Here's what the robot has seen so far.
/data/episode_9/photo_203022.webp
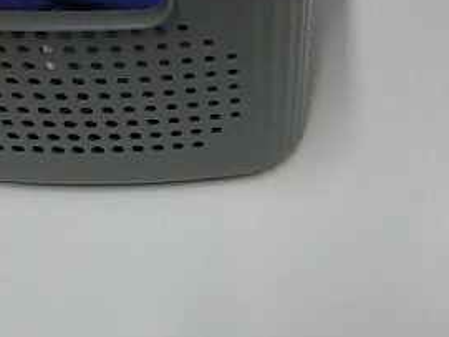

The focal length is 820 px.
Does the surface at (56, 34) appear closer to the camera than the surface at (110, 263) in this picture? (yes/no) Yes
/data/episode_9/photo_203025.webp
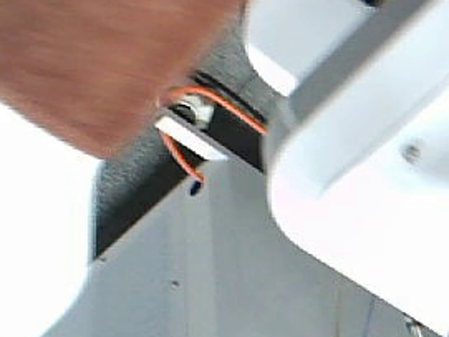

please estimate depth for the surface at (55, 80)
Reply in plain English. It's 18.9 centimeters away.
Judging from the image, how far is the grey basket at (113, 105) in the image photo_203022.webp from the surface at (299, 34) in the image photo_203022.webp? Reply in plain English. 9.6 centimeters
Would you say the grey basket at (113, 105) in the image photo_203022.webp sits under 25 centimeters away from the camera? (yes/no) No
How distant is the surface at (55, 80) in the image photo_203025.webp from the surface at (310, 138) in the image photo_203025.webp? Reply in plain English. Looks like 26.6 centimeters.
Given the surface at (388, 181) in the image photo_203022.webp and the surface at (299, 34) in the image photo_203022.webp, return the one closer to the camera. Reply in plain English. Pretty sure it's the surface at (299, 34) in the image photo_203022.webp.
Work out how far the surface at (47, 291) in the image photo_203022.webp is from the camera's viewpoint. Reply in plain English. About 42.2 centimeters.
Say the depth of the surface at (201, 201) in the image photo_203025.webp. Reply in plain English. I'd say 92.9 centimeters.
